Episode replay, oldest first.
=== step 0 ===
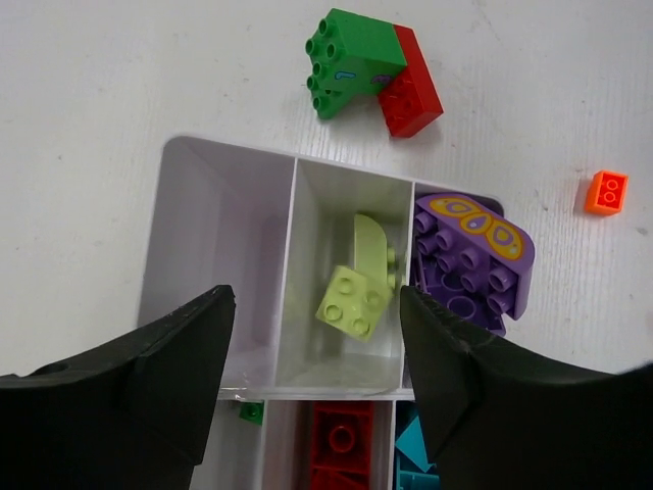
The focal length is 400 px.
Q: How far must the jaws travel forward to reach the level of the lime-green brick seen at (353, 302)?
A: 4.0 centimetres along the approach axis.
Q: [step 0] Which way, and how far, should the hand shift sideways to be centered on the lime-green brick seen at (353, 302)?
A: 2.0 centimetres right to line up with the lime-green brick seen at (353, 302).
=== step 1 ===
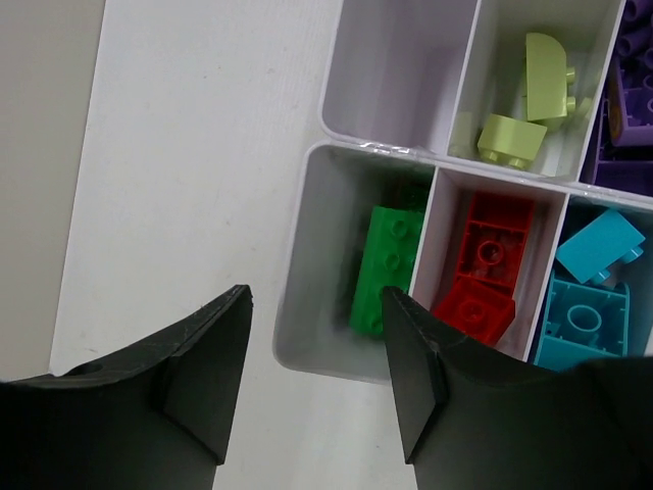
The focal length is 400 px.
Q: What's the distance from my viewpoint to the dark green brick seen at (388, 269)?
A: I'd estimate 19.4 centimetres.
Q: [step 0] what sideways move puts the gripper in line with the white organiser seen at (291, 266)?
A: Should be 1.0 centimetres left.
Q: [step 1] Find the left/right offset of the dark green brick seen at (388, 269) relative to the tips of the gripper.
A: Should be 3.5 centimetres right.
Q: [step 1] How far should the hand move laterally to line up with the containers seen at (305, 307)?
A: It's 0.5 centimetres left.
